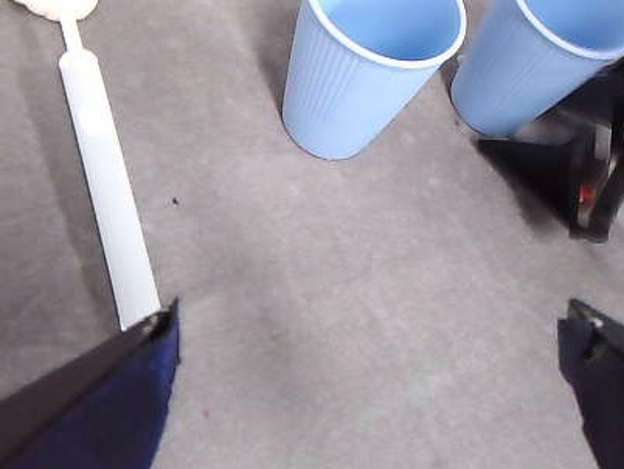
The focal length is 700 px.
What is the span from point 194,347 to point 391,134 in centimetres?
18.0

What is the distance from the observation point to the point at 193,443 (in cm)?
32.9

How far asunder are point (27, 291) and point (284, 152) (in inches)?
5.99

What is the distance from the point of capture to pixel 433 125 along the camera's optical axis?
0.448 meters

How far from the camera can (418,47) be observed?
380mm

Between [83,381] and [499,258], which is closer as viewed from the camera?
[83,381]

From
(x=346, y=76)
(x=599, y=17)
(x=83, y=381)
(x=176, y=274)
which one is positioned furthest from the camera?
(x=599, y=17)

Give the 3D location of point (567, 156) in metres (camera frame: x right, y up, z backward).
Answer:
(0.148, 0.045, -0.398)

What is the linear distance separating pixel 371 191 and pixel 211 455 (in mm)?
169

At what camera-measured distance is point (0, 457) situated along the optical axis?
0.085 meters

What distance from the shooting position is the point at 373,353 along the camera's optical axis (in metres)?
0.369

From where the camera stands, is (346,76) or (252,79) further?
(252,79)

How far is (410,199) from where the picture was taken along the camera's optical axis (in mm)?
418

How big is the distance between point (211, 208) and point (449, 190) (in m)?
0.146

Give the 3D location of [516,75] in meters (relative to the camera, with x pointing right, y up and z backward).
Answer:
(0.115, 0.090, -0.387)

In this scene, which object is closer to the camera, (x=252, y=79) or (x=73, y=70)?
(x=73, y=70)

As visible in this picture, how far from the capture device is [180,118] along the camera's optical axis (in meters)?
0.401

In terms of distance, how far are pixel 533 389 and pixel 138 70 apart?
284mm

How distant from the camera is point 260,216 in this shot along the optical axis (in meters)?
0.387

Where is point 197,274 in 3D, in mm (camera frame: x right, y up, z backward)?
(-57, -20, -363)

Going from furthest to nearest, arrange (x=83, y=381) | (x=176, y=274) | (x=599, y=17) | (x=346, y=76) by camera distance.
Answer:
1. (x=599, y=17)
2. (x=176, y=274)
3. (x=346, y=76)
4. (x=83, y=381)

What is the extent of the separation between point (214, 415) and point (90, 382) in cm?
24.1

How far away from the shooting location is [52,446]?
0.093 meters
